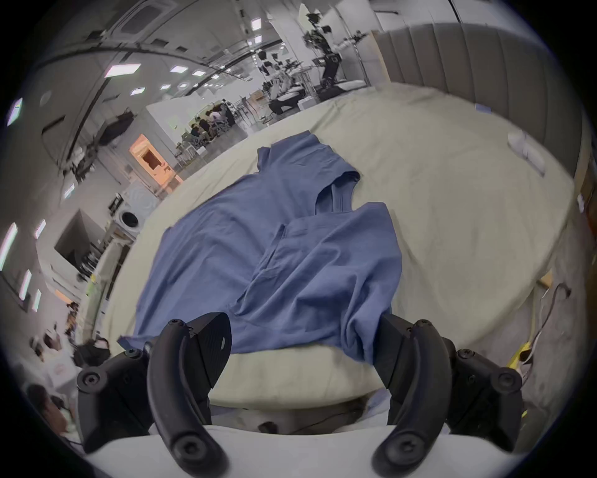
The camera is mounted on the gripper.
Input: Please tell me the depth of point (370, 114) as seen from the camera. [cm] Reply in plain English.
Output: Point (370, 114) appears at a camera distance of 46.3 cm.
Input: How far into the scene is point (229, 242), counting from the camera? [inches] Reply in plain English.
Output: Point (229, 242) has a depth from the camera of 13.1 in.
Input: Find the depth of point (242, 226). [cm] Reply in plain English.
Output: Measured from the camera, point (242, 226) is 34.7 cm away.
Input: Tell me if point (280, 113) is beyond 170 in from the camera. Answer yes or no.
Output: No.
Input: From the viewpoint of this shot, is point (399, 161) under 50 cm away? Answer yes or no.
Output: Yes.
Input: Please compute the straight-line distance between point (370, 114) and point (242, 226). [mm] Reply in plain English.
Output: The real-world distance between point (370, 114) and point (242, 226) is approximately 539 mm.
